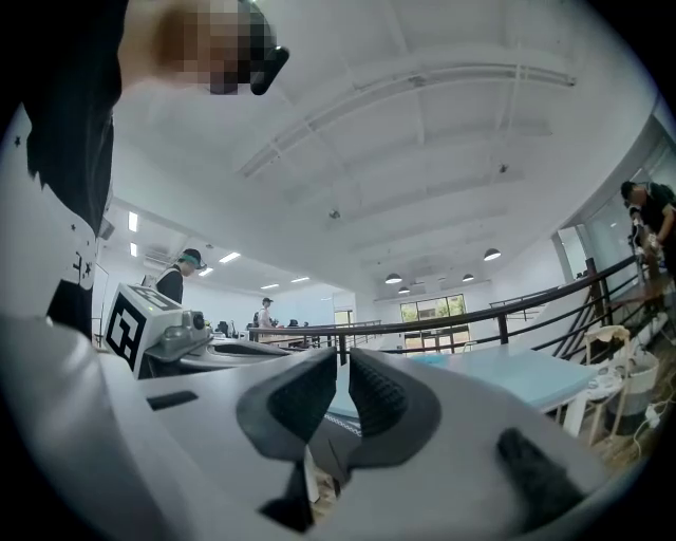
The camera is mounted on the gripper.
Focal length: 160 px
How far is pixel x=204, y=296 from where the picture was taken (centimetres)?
558.5 cm or so.
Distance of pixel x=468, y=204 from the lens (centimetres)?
Somewhere near 376.8 cm.
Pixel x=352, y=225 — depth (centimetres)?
It's roughly 486.7 cm from the lens.
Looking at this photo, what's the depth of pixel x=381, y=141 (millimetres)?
Maybe 2301 mm.
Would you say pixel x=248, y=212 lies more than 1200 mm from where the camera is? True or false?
true
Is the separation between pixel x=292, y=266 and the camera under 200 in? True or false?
true
